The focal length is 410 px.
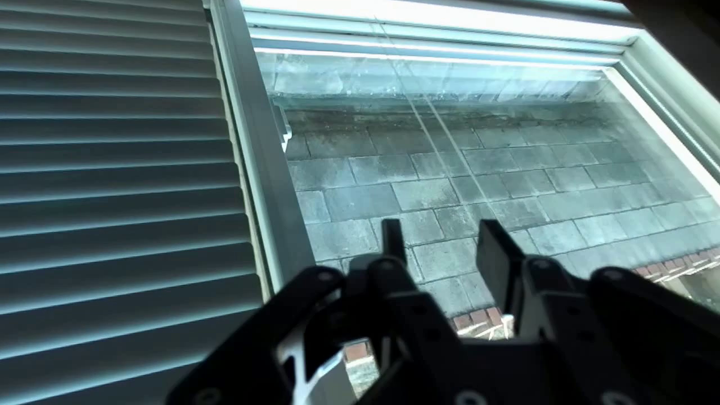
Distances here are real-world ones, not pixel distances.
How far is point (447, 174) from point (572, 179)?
0.98 m

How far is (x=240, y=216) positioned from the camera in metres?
0.27

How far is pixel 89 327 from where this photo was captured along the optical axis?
206 millimetres

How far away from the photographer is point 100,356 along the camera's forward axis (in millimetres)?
200

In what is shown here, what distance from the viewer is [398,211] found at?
220.3 centimetres

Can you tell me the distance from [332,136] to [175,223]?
213.0 centimetres

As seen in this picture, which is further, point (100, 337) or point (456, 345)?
point (100, 337)

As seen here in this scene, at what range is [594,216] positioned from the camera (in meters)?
2.67

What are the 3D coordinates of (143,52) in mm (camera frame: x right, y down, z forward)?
(-172, -119, 324)

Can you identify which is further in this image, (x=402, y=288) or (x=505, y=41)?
(x=505, y=41)

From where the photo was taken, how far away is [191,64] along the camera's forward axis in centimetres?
33.1

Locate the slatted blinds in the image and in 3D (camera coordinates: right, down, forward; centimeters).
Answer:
(112, 185), at (-15.4, -1.1, 25.3)

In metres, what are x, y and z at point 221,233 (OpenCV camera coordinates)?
(-0.087, 0.018, 0.255)

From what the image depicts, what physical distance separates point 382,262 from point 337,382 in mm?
157

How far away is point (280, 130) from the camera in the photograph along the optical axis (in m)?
0.38

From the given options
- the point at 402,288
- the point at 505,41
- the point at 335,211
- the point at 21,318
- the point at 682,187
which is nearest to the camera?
the point at 402,288

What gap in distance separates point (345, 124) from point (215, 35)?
2016mm

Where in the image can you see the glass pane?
(427, 157)

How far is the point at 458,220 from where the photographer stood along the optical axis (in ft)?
7.52
